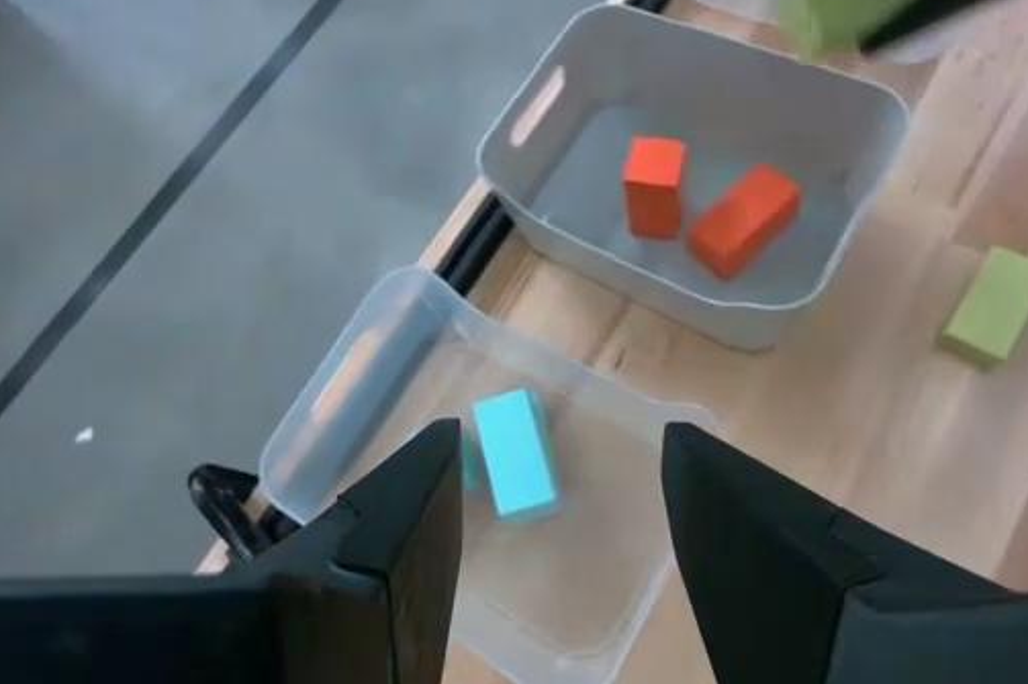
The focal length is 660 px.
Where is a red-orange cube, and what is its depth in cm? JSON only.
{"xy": [655, 162], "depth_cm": 35.8}
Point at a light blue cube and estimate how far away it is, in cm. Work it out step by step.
Pixel: (509, 415)
Opposite edges: (503, 395), (532, 518)
Span in pixels = √((532 − 503)² + (518 − 395)²) = 126 px
True span ≈ 6.3 cm
Distance = focal length × true span ÷ span in pixels = 660 × 6.3 ÷ 126 = 33.0 cm
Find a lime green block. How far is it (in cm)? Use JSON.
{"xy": [992, 315], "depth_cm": 33.7}
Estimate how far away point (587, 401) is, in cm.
38.0
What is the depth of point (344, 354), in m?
0.343
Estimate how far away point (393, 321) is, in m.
0.368
